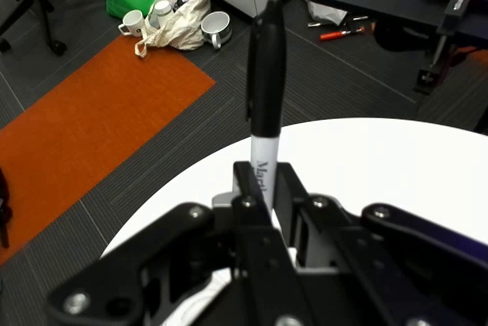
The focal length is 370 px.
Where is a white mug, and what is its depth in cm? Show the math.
Location: (132, 26)
Endpoints: (130, 35), (132, 11)
Apparent size = √((132 - 130)² + (35 - 11)²) = 24 px
Actual size ≈ 10.2 cm
Distance from the camera = focal length × actual size / apparent size = 370 × 10.2 / 24 = 157.2 cm
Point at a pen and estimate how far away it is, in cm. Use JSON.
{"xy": [266, 57], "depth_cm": 14.8}
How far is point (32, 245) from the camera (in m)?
1.28
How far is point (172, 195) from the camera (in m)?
0.44
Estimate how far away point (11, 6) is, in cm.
203.9
